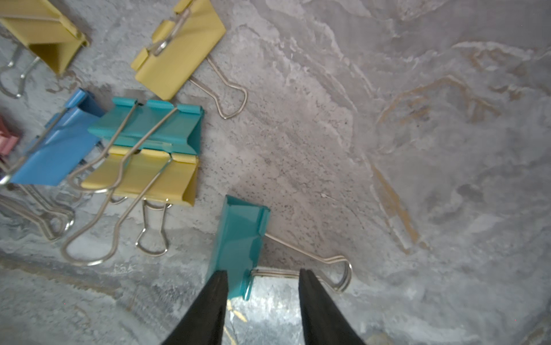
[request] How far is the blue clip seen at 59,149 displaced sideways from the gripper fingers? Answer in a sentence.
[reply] Laterally, the blue clip seen at 59,149 lies away from the gripper tips by 114 millimeters to the left.
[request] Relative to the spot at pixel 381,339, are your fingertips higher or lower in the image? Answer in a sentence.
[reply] In the image, the fingertips appear higher than the spot at pixel 381,339.
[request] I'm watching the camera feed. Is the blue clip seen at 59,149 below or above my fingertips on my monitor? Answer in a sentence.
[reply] In the 2D image, the blue clip seen at 59,149 is above the fingertips.
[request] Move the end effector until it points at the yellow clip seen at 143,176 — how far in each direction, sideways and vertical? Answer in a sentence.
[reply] The lateral and vertical move bringing the gripper in line with the yellow clip seen at 143,176 is 64 millimeters to the left and 40 millimeters up.
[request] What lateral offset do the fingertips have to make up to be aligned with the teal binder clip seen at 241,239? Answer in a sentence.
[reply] The off-center distance of the teal binder clip seen at 241,239 from the gripper centerline is 12 millimeters to the left.
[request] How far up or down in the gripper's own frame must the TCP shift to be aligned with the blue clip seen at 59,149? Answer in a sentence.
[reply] The gripper's vertical error to the blue clip seen at 59,149, expressed in its own frame, is 50 millimeters up.
